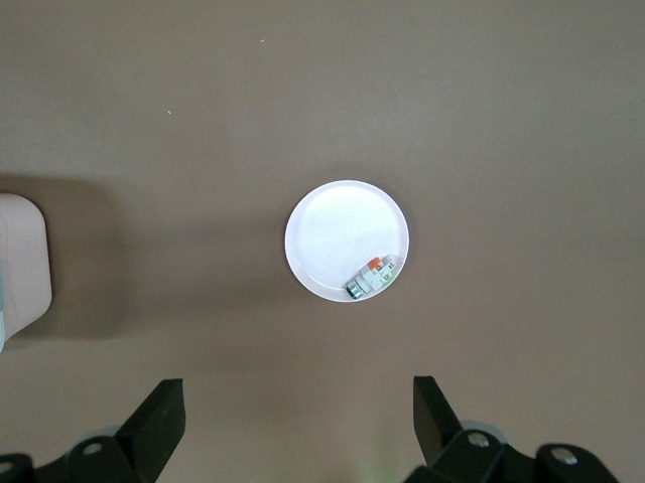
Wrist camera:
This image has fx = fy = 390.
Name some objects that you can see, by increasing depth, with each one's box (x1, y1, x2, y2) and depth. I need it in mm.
1. white plastic container: [0, 193, 51, 351], 532 mm
2. small white bottle: [346, 255, 397, 300], 571 mm
3. white round plate: [285, 180, 409, 302], 593 mm

